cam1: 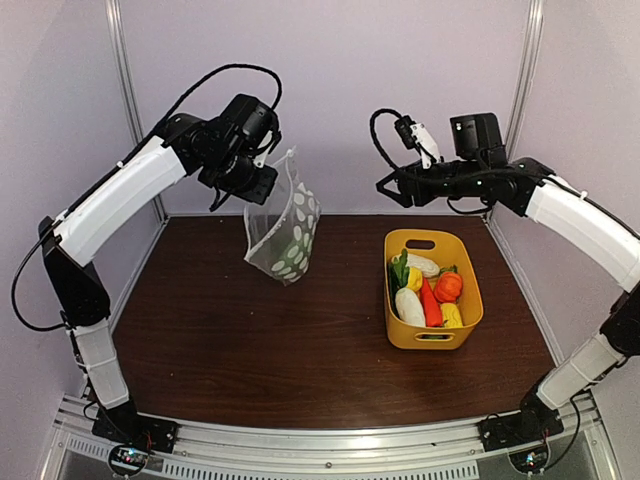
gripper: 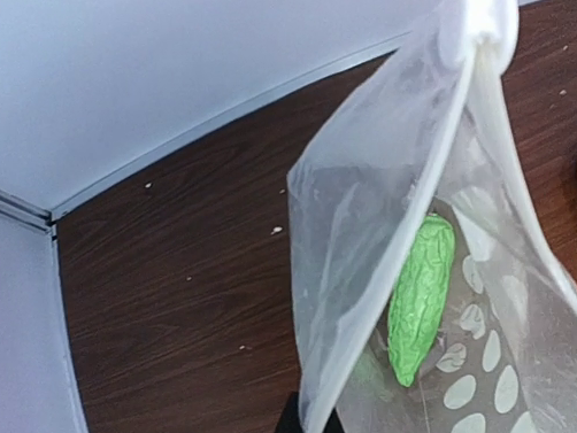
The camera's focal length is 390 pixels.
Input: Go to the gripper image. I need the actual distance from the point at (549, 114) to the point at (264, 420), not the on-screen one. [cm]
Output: 49.9 cm
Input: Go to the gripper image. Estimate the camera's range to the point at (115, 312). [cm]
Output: 48.8 cm
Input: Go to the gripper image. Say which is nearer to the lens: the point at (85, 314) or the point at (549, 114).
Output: the point at (549, 114)
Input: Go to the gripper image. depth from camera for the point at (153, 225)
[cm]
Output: 51.2 cm
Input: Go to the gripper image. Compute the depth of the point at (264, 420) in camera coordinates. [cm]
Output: 38.8 cm
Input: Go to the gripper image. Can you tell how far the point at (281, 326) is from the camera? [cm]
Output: 41.7 cm
